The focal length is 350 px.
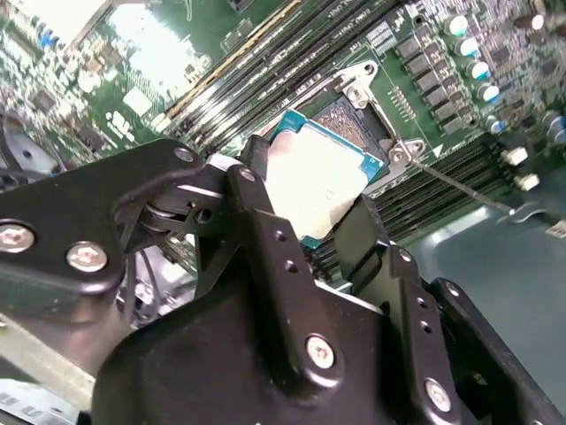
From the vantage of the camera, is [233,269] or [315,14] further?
[315,14]

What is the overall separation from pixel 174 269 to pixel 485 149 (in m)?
0.243

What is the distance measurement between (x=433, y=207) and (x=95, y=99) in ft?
0.724

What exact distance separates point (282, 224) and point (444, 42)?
15.2 cm

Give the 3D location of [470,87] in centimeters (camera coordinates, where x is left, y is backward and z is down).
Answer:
(-10.3, -19.1, -6.8)

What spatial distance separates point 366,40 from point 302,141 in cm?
8.3

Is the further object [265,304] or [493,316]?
[493,316]

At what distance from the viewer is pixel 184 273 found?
0.296 metres

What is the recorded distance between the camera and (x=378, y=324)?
8.8 cm

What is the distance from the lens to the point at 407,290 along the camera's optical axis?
9.5cm

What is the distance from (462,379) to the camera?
95 millimetres

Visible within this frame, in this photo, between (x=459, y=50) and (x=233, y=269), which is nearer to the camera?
(x=233, y=269)

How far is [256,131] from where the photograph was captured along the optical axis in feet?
0.686

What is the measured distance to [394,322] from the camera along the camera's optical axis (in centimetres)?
8.6

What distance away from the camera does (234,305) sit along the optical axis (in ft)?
0.231

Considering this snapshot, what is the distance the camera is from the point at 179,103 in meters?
0.201

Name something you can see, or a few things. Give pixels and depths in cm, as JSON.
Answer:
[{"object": "cpu", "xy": [319, 175], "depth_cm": 14.3}]

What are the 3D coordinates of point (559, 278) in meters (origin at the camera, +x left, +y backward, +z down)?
(-0.137, -0.170, 0.033)
